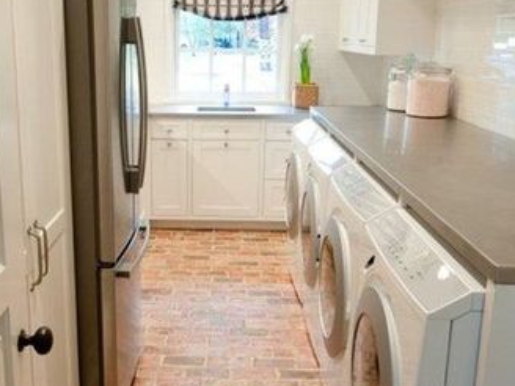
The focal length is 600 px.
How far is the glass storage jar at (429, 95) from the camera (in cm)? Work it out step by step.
Endpoints: (429, 65), (429, 119)
Physical size: about 29.4 cm
Apparent size = 119 - 65 = 54 px
Distance from the camera = focal length * physical size / apparent size = 600 * 29.4 / 54 = 326.7 cm
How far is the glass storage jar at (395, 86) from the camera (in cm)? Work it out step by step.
Endpoints: (398, 66), (395, 111)
Physical size: about 27.6 cm
Apparent size = sqrt((398 - 395)^2 + (111 - 66)^2) = 45 px
Distance from the camera = focal length * physical size / apparent size = 600 * 27.6 / 45 = 368.0 cm
